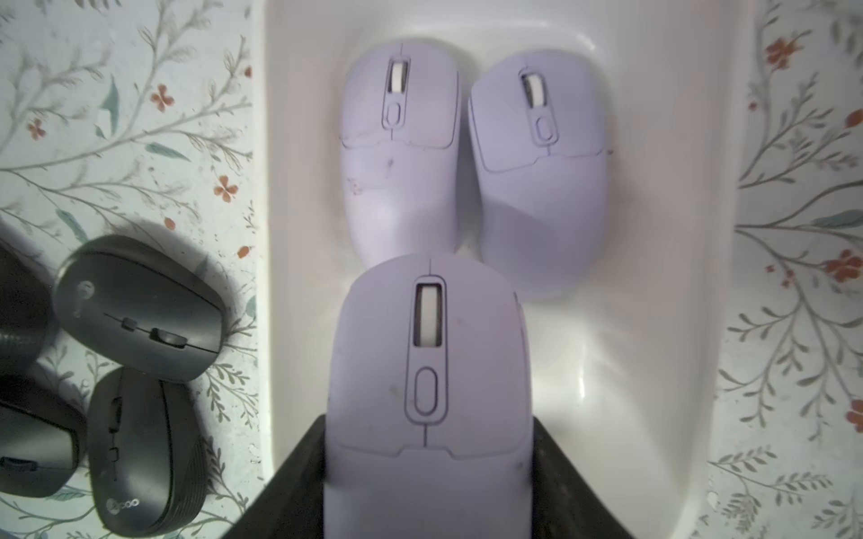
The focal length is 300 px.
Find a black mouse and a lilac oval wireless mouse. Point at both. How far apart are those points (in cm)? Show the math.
Black mouse: pixel (145, 446), depth ≈ 16.9 cm
Lilac oval wireless mouse: pixel (535, 103), depth ≈ 13.7 cm
Difference across the image ≈ 26.4 cm
Depth difference = 16.9 - 13.7 = 3.2 cm
Distance = sqrt(difference across the image^2 + depth difference^2) = sqrt(26.4^2 + 3.2^2) = 26.6 cm
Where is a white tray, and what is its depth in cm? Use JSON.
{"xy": [625, 345], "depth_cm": 16.8}
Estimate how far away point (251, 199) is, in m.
0.180
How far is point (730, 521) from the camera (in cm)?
17.0
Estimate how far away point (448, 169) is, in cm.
13.4
